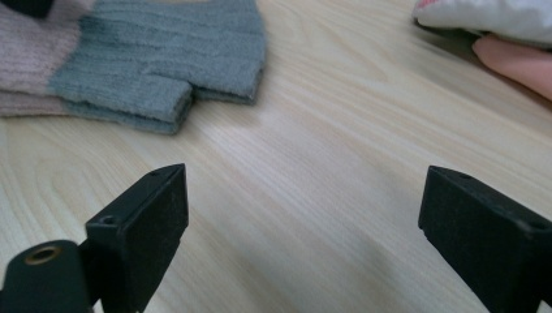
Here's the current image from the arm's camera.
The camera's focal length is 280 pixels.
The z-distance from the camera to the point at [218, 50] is 176 mm.
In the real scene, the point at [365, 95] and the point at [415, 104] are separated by 29 mm, point to point.
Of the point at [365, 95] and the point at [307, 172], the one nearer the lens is the point at [307, 172].
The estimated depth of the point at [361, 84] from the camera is 171 mm.
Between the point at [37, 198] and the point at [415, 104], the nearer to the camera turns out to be the point at [37, 198].
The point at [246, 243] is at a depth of 123 mm.
